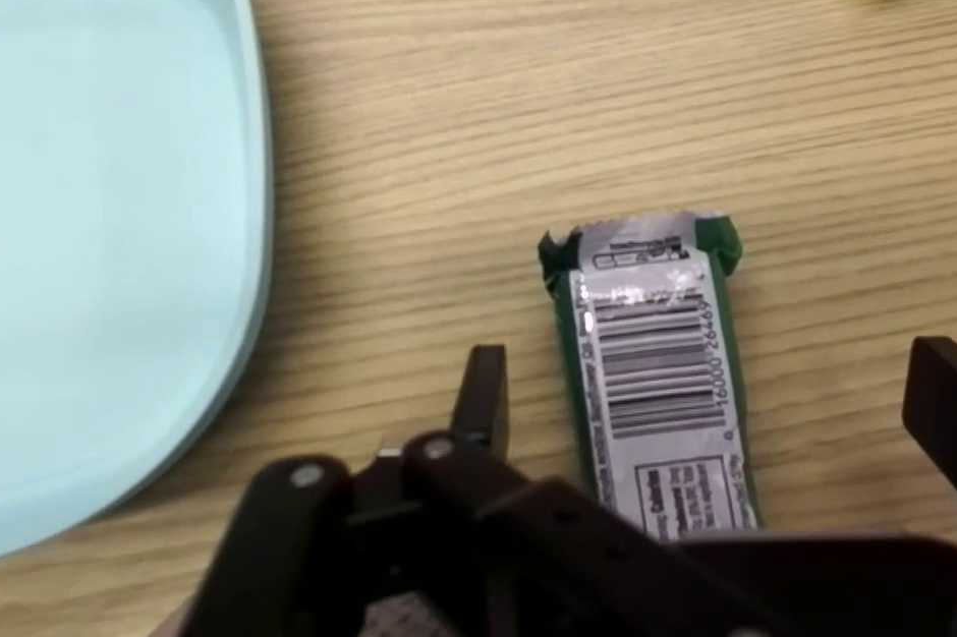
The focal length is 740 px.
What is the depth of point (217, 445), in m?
0.184
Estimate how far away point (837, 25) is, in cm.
21.5
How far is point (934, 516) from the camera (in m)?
0.179
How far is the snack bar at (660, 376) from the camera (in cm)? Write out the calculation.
Actual size ≈ 3.9 cm
Endpoints: (568, 388), (739, 367)
Apparent size = √((739 - 568)² + (388 - 367)²) = 172 px
Depth = focal length × actual size / apparent size = 740 × 3.9 / 172 = 16.8 cm
